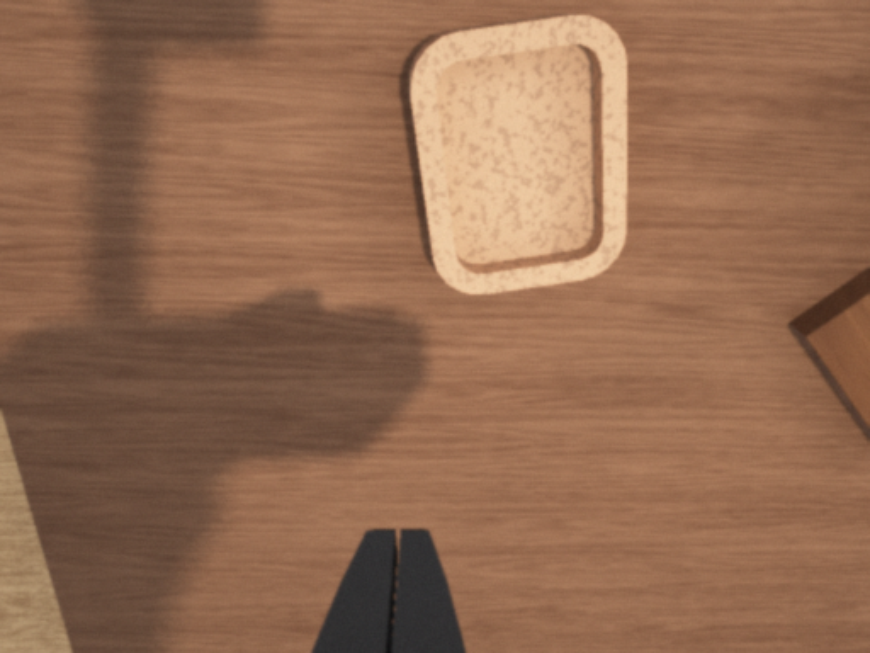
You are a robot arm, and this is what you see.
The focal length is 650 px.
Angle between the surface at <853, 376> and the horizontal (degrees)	0
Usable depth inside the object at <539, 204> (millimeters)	11
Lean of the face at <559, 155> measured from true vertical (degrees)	90
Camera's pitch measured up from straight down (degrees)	27
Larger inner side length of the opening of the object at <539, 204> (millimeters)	77
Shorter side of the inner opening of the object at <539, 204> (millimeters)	57
